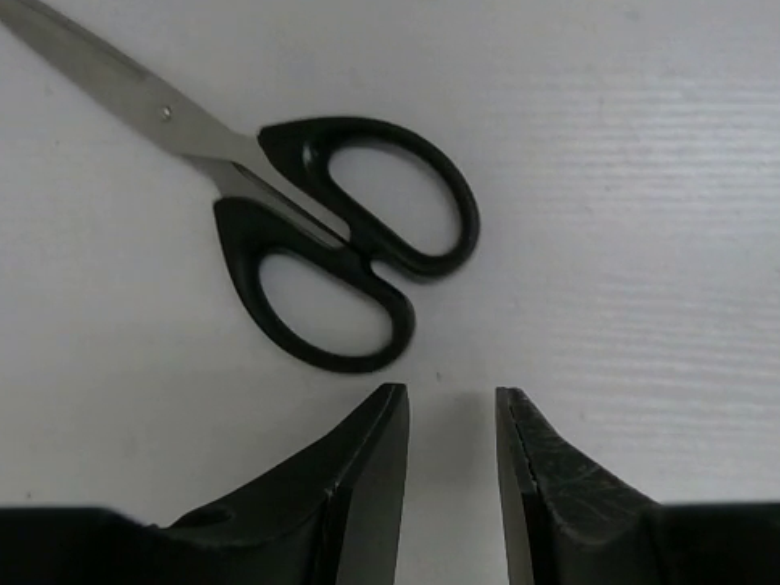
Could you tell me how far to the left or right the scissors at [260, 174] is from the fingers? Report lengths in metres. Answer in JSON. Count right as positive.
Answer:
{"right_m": -0.048}
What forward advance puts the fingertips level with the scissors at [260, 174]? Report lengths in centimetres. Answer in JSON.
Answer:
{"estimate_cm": 5.0}
